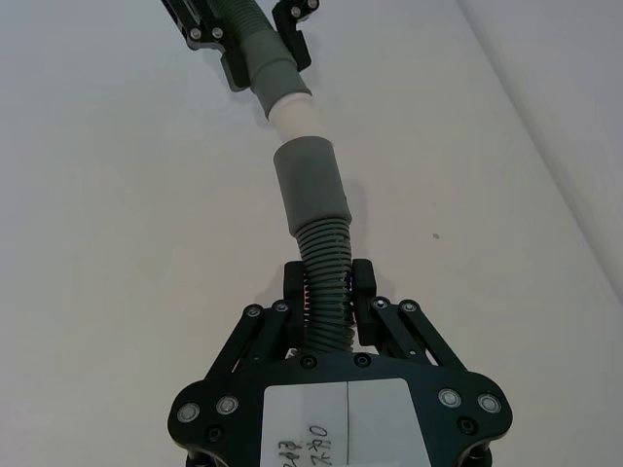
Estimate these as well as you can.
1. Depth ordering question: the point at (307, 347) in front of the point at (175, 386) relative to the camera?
Yes.
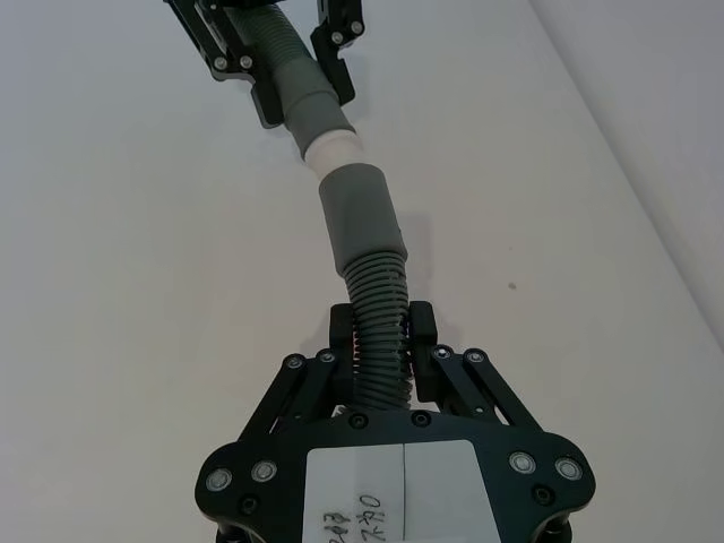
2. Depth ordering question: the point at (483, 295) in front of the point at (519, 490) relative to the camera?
No.
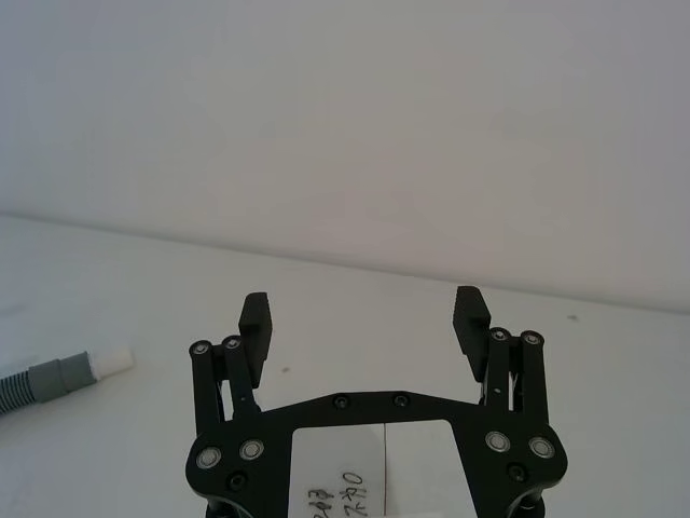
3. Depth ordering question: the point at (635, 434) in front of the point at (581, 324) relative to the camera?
Yes.
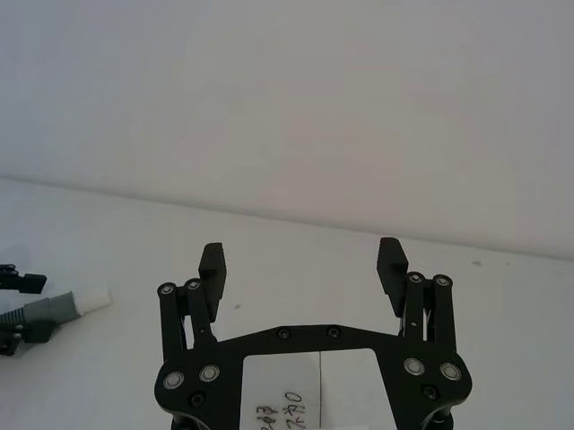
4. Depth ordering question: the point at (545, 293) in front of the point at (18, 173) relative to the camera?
Yes.
